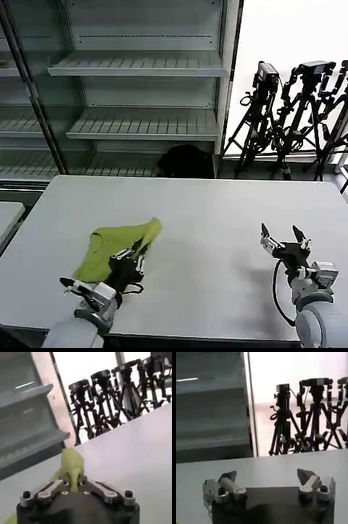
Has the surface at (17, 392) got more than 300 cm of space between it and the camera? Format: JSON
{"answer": false}

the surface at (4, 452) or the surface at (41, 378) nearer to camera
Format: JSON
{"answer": "surface at (4, 452)"}

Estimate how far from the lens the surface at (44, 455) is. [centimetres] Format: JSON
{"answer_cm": 141}

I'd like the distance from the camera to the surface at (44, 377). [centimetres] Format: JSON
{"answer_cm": 140}

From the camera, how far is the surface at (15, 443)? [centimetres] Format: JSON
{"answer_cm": 129}

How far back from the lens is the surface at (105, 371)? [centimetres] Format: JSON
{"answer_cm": 142}

